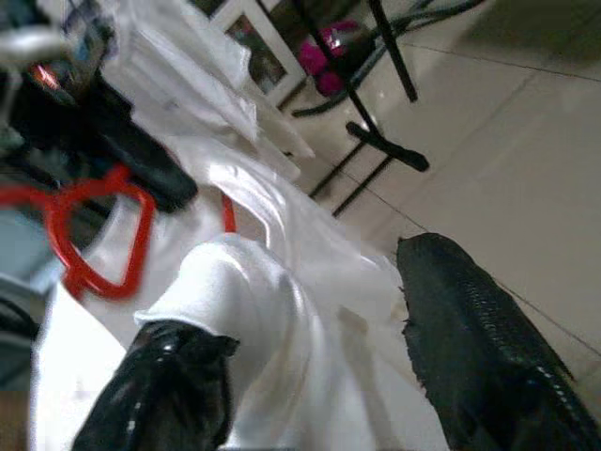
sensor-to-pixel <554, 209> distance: 85 cm.
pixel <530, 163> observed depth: 91 cm.
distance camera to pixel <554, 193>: 86 cm.
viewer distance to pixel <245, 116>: 82 cm.
